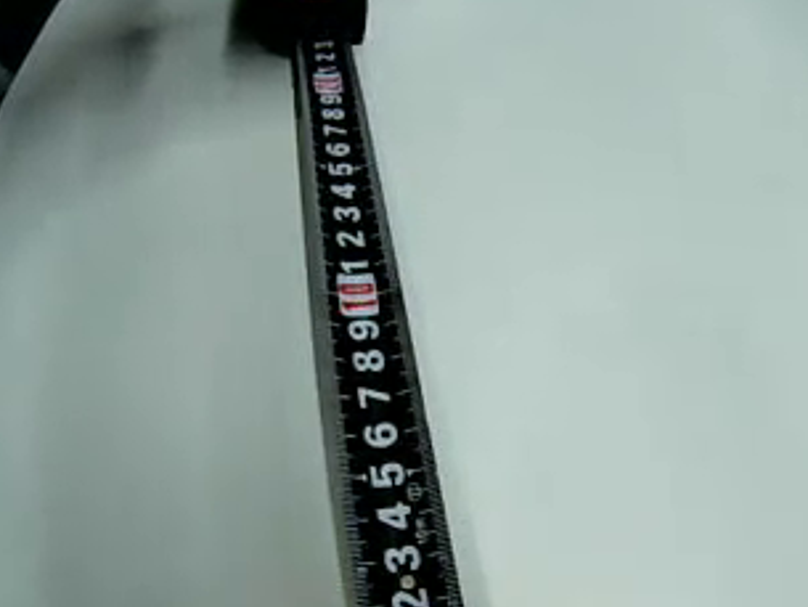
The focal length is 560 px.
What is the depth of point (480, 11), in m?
0.217
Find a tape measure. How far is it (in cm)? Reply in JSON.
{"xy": [396, 534], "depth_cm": 11.7}
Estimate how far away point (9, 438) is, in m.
0.151
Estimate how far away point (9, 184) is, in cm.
20.0
